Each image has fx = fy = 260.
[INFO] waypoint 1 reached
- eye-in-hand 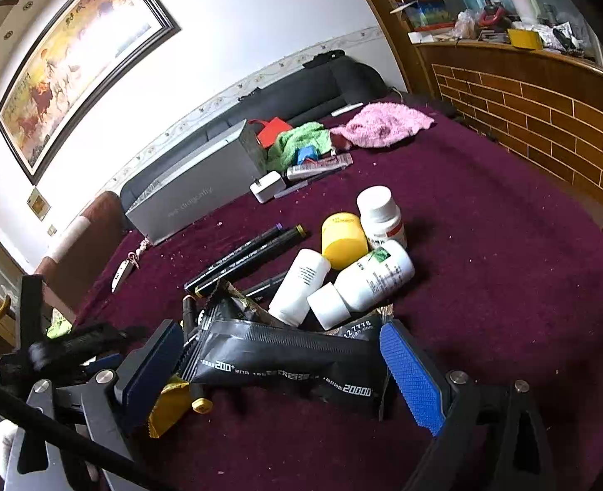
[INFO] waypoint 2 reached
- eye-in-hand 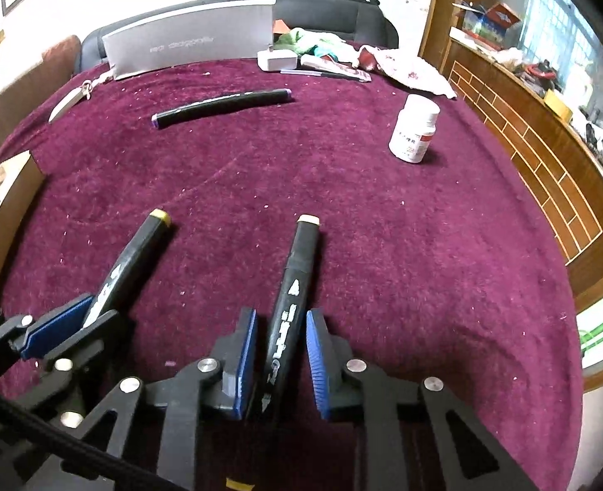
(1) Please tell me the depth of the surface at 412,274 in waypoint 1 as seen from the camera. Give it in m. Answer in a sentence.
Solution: The camera sees the surface at 412,274 in waypoint 1 at a depth of 0.173 meters.
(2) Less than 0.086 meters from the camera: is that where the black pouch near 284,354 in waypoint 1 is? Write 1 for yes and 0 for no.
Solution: 0
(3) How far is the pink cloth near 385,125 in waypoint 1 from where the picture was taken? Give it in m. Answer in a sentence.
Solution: The estimated depth of the pink cloth near 385,125 in waypoint 1 from the camera is 0.336 meters.
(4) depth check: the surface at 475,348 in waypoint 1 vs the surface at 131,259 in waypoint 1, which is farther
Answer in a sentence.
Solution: Of the surface at 475,348 in waypoint 1 and the surface at 131,259 in waypoint 1, the more remote from the camera is the surface at 131,259 in waypoint 1.
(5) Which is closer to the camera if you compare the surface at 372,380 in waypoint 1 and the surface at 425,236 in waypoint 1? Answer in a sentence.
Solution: When the surface at 372,380 in waypoint 1 and the surface at 425,236 in waypoint 1 are compared by distance to the camera, the closer is the surface at 372,380 in waypoint 1.
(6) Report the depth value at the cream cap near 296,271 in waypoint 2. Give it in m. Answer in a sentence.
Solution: Relative to the camera, the cream cap near 296,271 in waypoint 2 sits at a depth of 0.125 meters.
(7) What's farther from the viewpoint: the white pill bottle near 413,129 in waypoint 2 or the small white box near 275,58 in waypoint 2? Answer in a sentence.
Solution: Comparing the small white box near 275,58 in waypoint 2 and the white pill bottle near 413,129 in waypoint 2, the more distant object is the small white box.
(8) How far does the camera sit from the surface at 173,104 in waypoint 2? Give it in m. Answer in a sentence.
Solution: The estimated depth of the surface at 173,104 in waypoint 2 from the camera is 0.232 meters.
